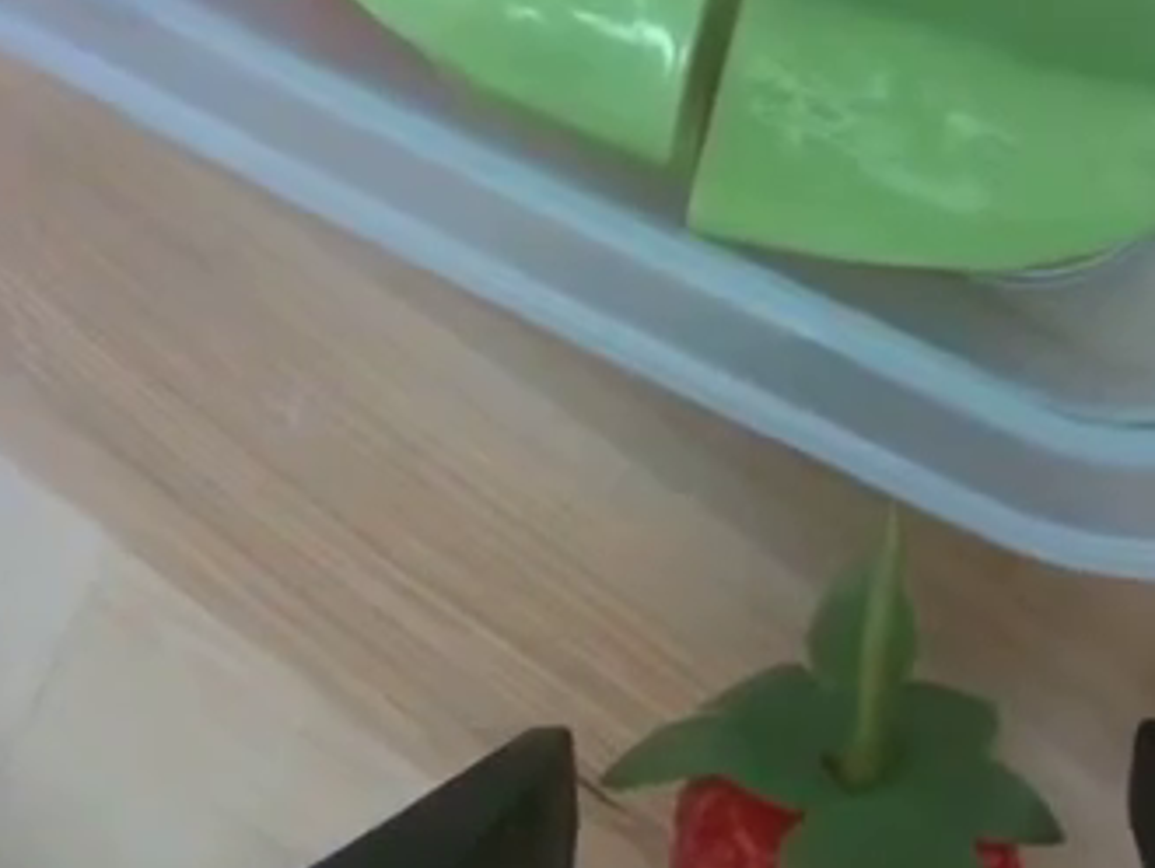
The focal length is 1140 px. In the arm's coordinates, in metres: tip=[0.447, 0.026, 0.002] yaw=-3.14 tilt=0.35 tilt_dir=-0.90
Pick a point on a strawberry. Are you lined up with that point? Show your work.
Strawberry: at (859, 813)
Spot straight below the gripper: (860, 764)
Error right in the picture: about 0.000 m
Error up in the picture: about -0.003 m
Picture right, in the arm's axes = (cos(yaw), sin(yaw)) = (cos(-3.14), sin(-3.14)) = (-1.000, -0.002)
Picture up, in the arm's axes = (-sin(yaw), cos(yaw)) = (0.002, -1.000)
Move = error right * picture right + error up * picture up = 0.000 * (-1.000, -0.002) + (-0.003) * (0.002, -1.000) = (0.000, 0.003) m
Goal = tip + move = (0.447, 0.026) + (0.000, 0.003) = (0.447, 0.029) m
Length of the move = sqrt(0.000^2 + 0.003^2) = 0.003 m
Lined up (within 0.02 m)? 0.003 < 0.02, so yes
